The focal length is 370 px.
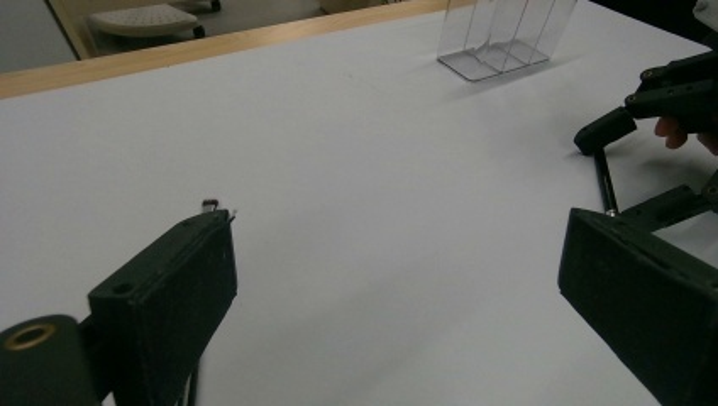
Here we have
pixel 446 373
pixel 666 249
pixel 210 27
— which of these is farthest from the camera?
pixel 210 27

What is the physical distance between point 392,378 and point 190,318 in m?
0.130

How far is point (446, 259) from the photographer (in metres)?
0.225

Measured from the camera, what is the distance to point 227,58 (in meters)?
0.380

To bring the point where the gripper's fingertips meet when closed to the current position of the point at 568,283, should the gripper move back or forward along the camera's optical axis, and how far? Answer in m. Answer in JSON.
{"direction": "back", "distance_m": 0.021}

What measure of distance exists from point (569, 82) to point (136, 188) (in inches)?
16.25

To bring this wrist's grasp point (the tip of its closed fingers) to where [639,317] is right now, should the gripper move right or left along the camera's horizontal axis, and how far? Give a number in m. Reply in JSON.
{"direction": "right", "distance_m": 0.044}

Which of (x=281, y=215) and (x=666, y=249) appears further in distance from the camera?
(x=281, y=215)

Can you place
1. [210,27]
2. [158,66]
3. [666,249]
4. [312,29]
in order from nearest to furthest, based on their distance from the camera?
[666,249] < [158,66] < [312,29] < [210,27]

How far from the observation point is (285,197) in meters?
0.253

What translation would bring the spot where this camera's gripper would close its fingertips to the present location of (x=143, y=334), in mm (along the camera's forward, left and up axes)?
(-55, 45, -14)

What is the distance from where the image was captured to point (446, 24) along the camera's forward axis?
1.213 feet

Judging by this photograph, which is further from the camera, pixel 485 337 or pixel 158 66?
pixel 158 66

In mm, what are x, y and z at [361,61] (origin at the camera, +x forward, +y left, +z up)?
(390, -2, 150)

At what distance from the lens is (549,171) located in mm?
285

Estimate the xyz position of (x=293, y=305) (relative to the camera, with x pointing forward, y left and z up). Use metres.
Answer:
(0.199, 0.036, -0.055)

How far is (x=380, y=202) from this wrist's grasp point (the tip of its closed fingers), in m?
0.141

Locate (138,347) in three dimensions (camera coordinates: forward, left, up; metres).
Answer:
(0.059, 0.036, -0.023)

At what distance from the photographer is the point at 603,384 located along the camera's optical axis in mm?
179

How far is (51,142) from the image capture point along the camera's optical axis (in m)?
0.277

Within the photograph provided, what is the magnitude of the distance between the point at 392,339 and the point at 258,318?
0.071m

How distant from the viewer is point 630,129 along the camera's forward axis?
0.280 meters

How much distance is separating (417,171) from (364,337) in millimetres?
134

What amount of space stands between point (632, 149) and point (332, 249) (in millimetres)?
271

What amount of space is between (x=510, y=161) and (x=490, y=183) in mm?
34

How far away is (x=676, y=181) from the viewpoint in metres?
0.284

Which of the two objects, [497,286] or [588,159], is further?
[588,159]
